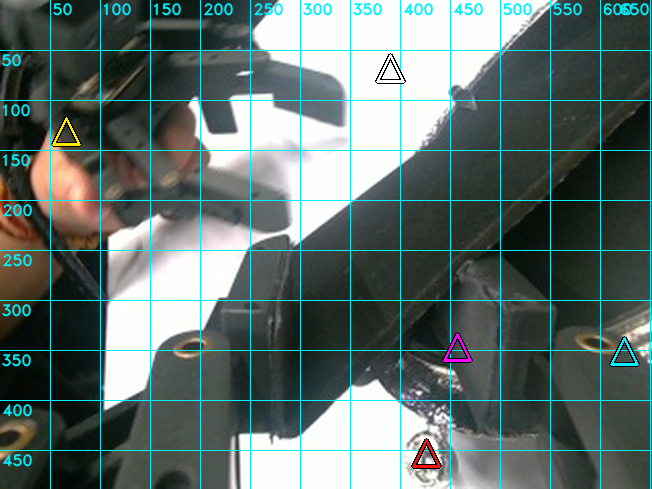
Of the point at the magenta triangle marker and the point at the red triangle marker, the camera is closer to the point at the magenta triangle marker.
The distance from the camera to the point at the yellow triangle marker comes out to 8 inches.
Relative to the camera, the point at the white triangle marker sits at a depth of 9 inches.
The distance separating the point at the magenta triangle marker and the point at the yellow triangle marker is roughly 7 inches.
